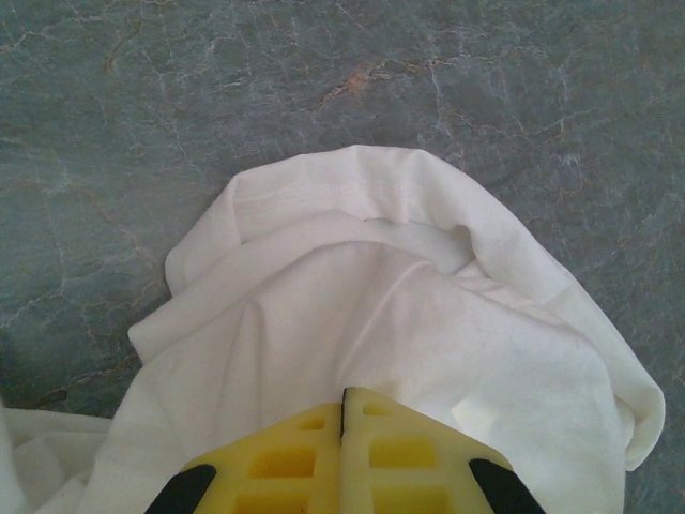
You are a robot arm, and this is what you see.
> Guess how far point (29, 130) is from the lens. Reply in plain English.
Point (29, 130) appears at a camera distance of 15.8 centimeters.
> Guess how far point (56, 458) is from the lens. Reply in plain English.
Point (56, 458) appears at a camera distance of 14.4 centimeters.
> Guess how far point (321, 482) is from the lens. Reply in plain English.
Point (321, 482) appears at a camera distance of 6.0 centimeters.
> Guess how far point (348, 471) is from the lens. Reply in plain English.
Point (348, 471) appears at a camera distance of 5.9 centimeters.
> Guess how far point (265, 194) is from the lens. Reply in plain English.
Point (265, 194) appears at a camera distance of 19.6 centimeters.
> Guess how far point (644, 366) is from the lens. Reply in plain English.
Point (644, 366) appears at a camera distance of 36.9 centimeters.
